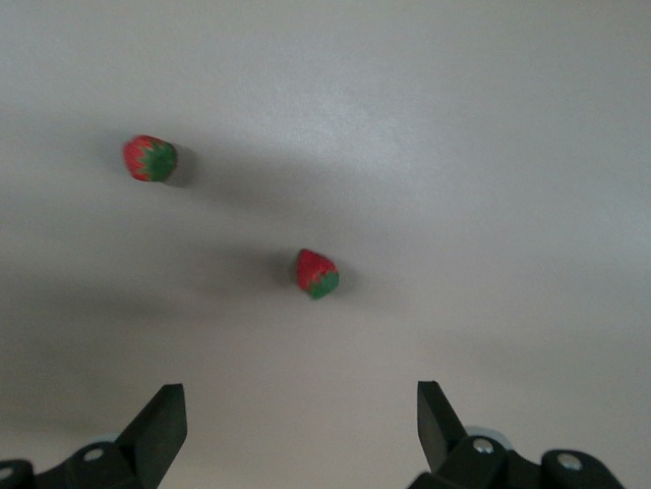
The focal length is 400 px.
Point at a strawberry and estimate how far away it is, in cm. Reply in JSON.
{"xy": [150, 157], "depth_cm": 26.2}
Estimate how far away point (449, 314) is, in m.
0.34
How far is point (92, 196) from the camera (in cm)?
29.3
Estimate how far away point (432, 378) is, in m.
0.35
